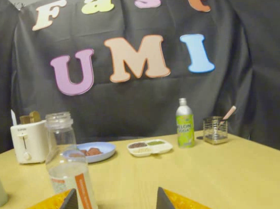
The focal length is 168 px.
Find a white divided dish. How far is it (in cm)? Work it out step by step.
Pixel: (150, 147)
Edge pixels: (128, 151), (171, 144)
Apparent span = sqrt((171 - 128)**2 + (151 - 144)**2) = 44 px
Actual span ~ 15.9 cm
Distance from the camera = focal length * actual span / apparent span = 168 * 15.9 / 44 = 60.7 cm
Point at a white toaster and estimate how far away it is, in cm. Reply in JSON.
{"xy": [29, 141], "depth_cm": 53.7}
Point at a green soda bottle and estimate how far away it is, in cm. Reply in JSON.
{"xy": [184, 123], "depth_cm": 54.1}
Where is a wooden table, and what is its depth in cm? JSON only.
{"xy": [240, 176], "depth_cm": 29.3}
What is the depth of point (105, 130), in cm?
96.3
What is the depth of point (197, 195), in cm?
26.5
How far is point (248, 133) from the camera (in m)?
0.77
